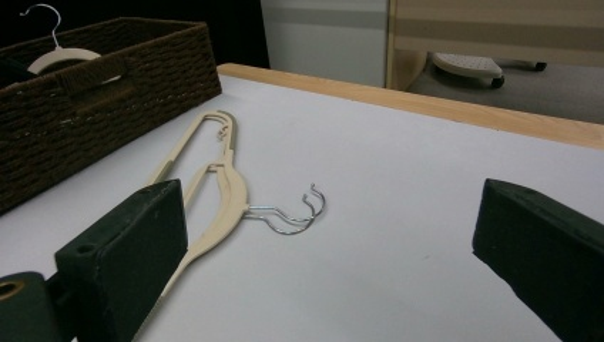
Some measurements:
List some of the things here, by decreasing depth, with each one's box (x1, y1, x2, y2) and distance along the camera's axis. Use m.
office chair: [433, 53, 547, 88], 1.678 m
brown wicker basket: [0, 19, 221, 214], 0.442 m
beige plastic hanger: [147, 111, 326, 302], 0.326 m

